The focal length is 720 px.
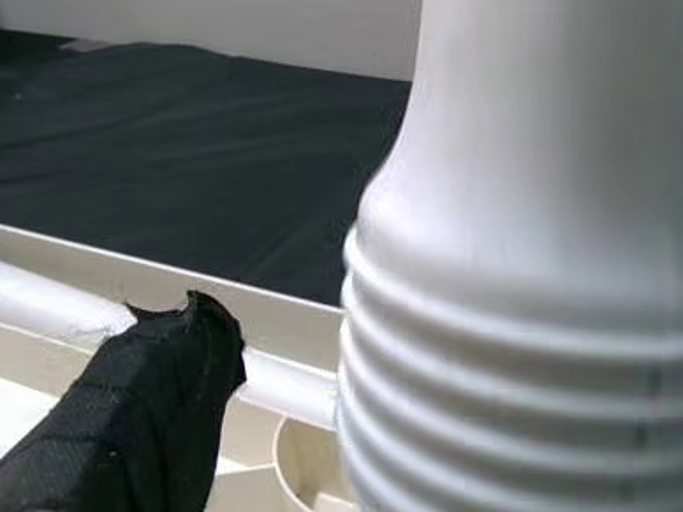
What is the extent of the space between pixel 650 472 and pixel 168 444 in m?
0.048

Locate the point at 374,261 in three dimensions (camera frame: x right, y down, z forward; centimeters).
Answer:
(0.3, 0.1, 6.6)

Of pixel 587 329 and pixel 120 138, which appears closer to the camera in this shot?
pixel 587 329

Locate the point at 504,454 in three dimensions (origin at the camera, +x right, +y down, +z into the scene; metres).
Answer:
(0.014, 0.017, 0.060)

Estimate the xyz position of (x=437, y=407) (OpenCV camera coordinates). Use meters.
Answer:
(0.008, 0.013, 0.062)

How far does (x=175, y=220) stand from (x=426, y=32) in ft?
1.207

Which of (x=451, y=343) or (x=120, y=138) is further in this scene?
(x=120, y=138)

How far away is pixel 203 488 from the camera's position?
0.088 m

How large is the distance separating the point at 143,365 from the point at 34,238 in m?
0.265

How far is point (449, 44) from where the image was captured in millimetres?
61

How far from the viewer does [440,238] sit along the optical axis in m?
0.061

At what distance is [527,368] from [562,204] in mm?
14

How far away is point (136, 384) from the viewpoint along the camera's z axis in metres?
0.076

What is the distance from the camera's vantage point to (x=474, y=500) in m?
0.062

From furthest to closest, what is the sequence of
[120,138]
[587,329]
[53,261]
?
[120,138], [53,261], [587,329]

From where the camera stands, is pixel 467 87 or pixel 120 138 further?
pixel 120 138

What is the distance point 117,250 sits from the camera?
0.397 m

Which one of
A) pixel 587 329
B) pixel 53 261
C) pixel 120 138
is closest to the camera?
pixel 587 329

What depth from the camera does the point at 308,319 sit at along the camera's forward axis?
0.878ft

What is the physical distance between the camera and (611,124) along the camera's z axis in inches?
2.29

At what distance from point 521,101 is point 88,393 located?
51mm

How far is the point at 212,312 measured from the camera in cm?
9.8

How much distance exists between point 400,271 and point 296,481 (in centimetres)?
16.9
